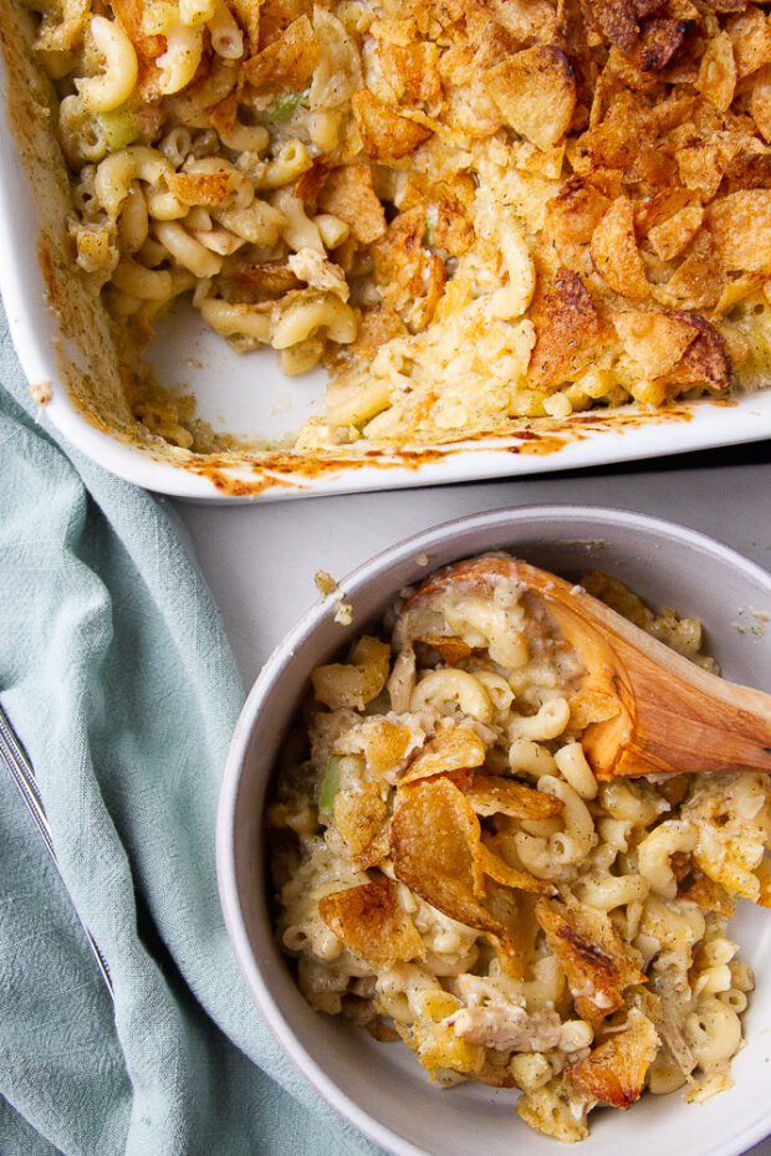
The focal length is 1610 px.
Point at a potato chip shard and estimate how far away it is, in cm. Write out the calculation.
Location: (450, 860)
Edge pixels: (406, 791), (512, 956)
Size in pixels = √((512 - 406)² + (956 - 791)²) = 196 px
Physical size ≈ 4.8 cm
Distance = focal length × physical size / size in pixels = 1610 × 4.8 / 196 = 39.4 cm
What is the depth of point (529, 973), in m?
0.402
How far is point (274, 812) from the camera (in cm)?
42.1
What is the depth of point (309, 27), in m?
0.426
